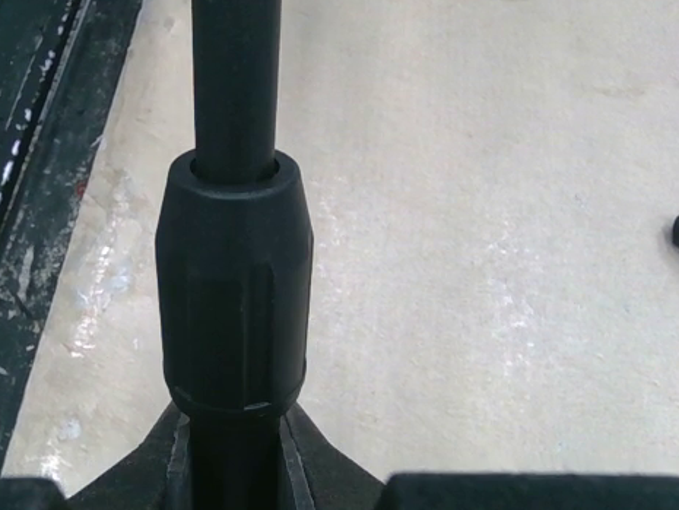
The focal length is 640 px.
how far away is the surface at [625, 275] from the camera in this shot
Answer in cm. 31 cm.
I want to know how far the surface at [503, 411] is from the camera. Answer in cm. 28 cm.
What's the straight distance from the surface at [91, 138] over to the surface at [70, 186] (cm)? 3 cm.
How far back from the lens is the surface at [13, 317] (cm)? 27 cm.
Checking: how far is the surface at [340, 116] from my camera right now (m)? 0.33 m.
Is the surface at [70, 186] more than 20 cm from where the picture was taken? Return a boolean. True
